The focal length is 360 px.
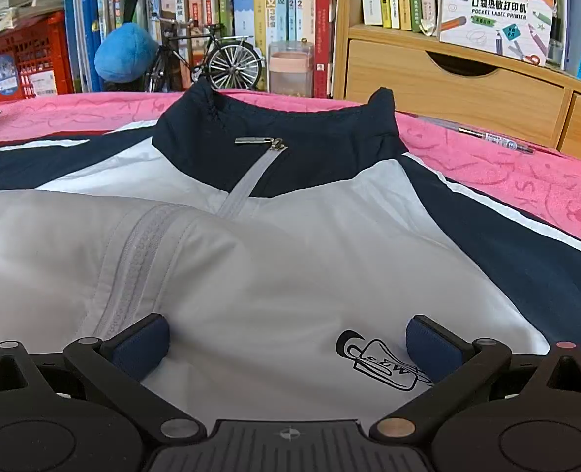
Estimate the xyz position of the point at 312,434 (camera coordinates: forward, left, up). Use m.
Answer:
(0.055, -0.004, -0.033)

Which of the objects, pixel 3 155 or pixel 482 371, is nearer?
pixel 482 371

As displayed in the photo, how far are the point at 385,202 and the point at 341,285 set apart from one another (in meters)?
0.074

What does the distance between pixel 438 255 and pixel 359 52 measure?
0.803 ft

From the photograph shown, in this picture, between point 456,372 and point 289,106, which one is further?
point 289,106

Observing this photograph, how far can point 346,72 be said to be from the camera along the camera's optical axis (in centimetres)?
34.1

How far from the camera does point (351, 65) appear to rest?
32.8 cm

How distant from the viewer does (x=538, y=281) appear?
0.149 metres

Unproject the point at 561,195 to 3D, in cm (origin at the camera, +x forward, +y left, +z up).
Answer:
(23.5, -21.5, 3.1)

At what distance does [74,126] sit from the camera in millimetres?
331

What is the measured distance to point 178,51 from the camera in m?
0.391

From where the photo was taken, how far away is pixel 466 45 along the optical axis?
282mm

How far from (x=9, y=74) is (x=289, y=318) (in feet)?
2.028

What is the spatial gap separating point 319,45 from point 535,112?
226 millimetres

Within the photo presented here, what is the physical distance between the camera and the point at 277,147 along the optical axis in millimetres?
268

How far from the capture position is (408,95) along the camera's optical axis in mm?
326

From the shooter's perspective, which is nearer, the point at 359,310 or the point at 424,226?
the point at 359,310
